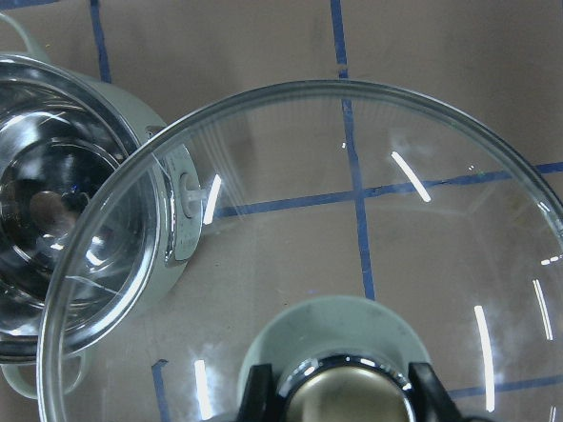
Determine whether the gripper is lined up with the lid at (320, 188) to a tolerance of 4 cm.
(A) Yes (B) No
(B)
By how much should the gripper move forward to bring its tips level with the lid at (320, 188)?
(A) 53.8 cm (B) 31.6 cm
(B)
